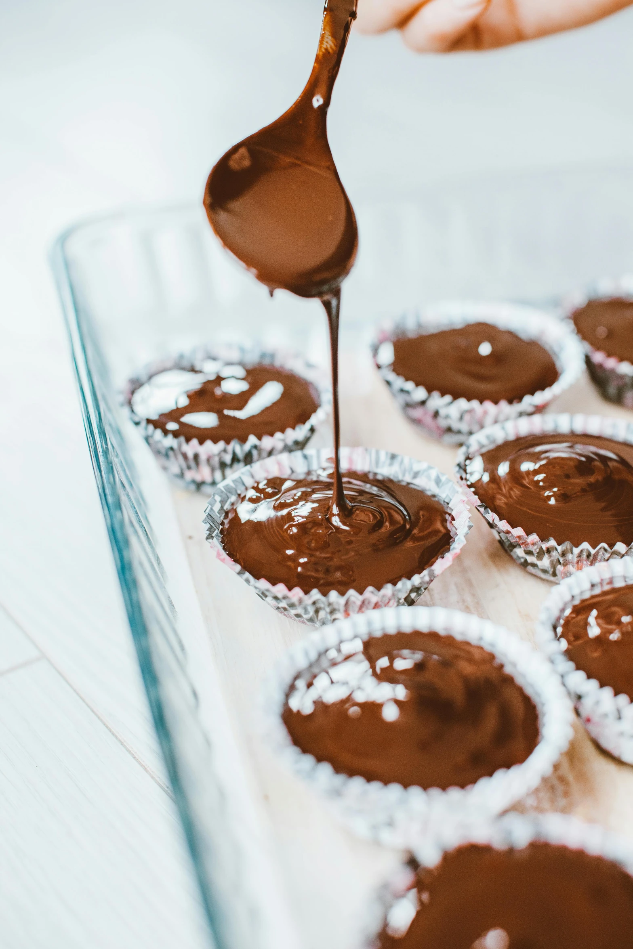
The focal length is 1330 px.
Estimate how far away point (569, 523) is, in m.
0.371
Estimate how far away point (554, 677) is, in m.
0.316
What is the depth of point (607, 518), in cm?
37.2
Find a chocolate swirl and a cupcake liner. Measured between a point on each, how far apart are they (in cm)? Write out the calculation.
Chocolate swirl: pixel (412, 712), depth ≈ 30.3 cm
Cupcake liner: pixel (417, 803), depth ≈ 28.7 cm
Offset in the image plane ≈ 1.7 cm
Depth offset = 30.3 − 28.7 = 1.6 cm
Straight-line distance = √(offset in the image plane² + depth offset²) = √(1.7² + 1.6²) = 2.3 cm
